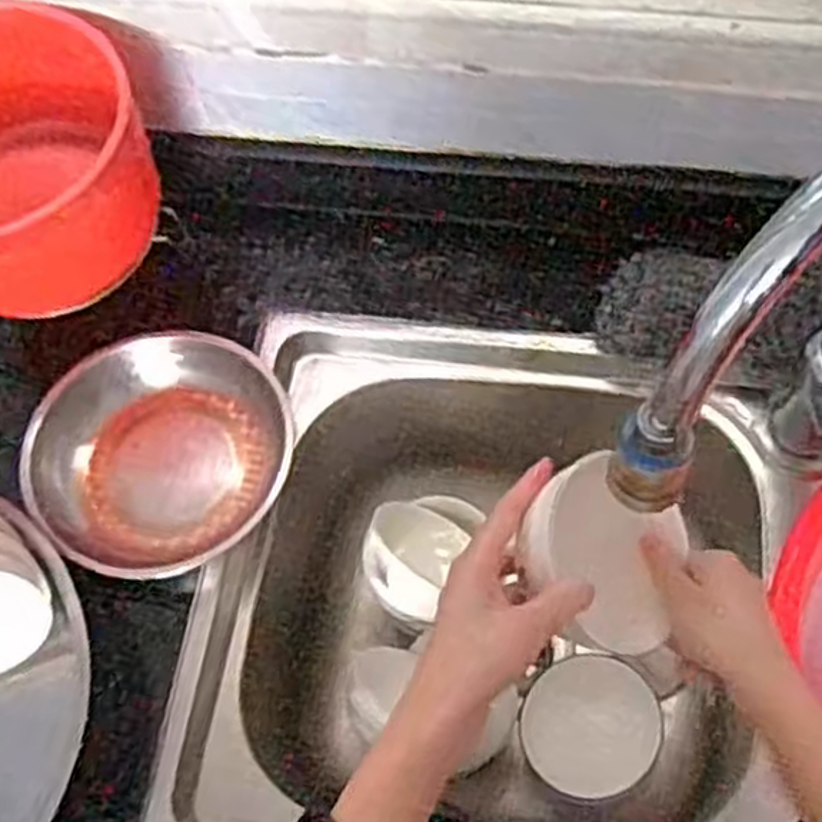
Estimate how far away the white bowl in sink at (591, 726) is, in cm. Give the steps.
Edge pixels: (591, 652), (591, 801)
Physical size ≈ 12.1 cm
Size in pixels = 801 − 652 = 149 px
Focal length ≈ 990 px
Depth = focal length × physical size ÷ size in pixels = 990 × 12.1 ÷ 149 = 80.4 cm
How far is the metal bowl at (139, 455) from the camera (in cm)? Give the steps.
Edge pixels: (18, 457), (292, 455)
Physical size ≈ 19.0 cm
Size in pixels = √((292 − 18)² + (457 − 455)²) = 274 px
Depth = focal length × physical size ÷ size in pixels = 990 × 19.0 ÷ 274 = 68.6 cm
